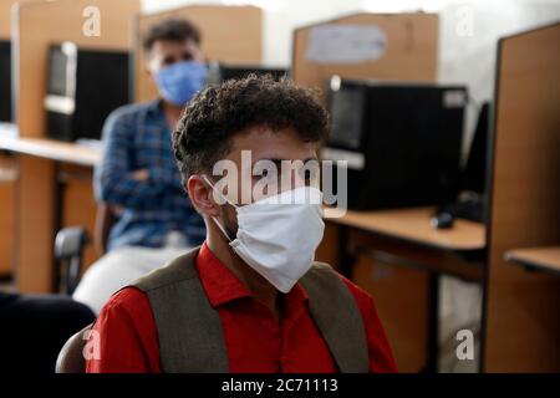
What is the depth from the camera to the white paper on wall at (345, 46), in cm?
293.6
